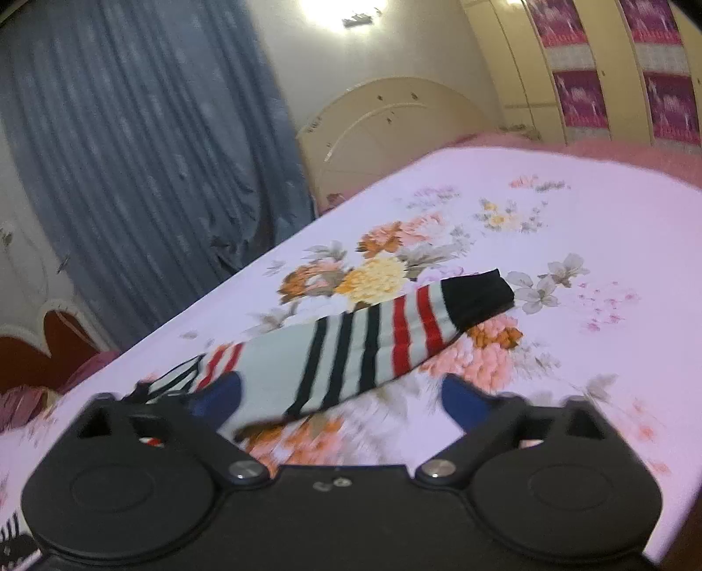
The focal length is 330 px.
Measured from the camera, is the point at x=395, y=54 farther than the point at x=281, y=342? Reply YES or NO.
=> YES.
Tell me how far into the scene the point at x=127, y=337 sits, measured from the camera. Report lengths in m.
=> The depth is 1.50 m.
If you stretched a string from the point at x=480, y=50 straight to the point at x=127, y=337, how long would it be? Report lengths in m.
=> Roughly 3.26 m in a straight line.
How far off is the point at x=280, y=97 from whoever took this picture? Report lengths in m.
=> It's roughly 1.38 m from the lens.
